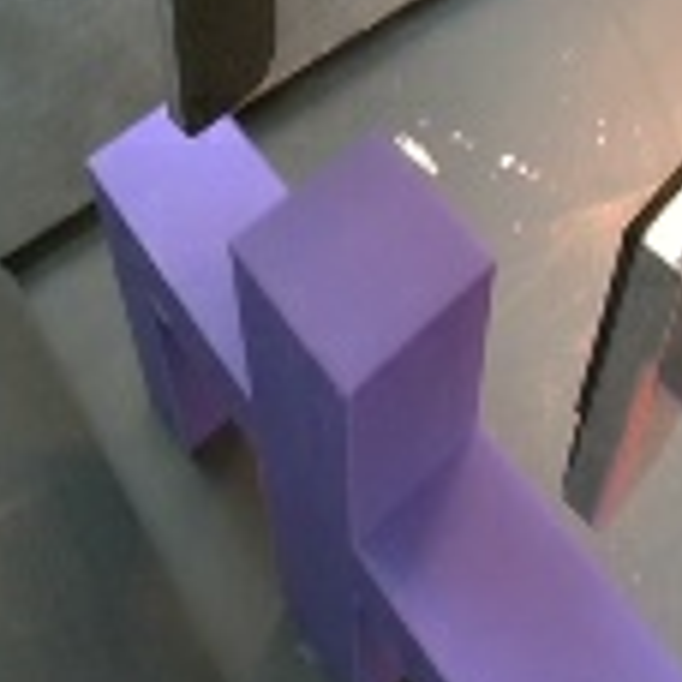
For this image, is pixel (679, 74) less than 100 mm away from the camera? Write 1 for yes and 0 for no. 0
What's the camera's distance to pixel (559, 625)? 153 mm
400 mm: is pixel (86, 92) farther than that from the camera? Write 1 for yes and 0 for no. 0
